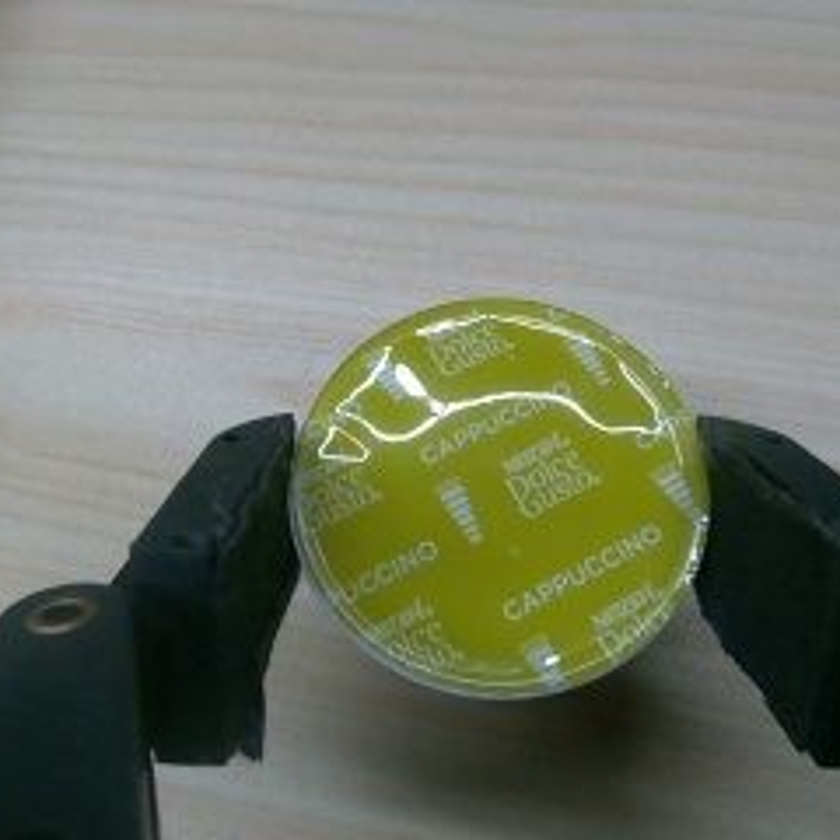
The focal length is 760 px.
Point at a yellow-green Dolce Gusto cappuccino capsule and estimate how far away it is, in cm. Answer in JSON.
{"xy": [502, 491], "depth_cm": 8.2}
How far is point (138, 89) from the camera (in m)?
0.18
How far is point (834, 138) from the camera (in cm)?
16.0
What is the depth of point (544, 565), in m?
0.08
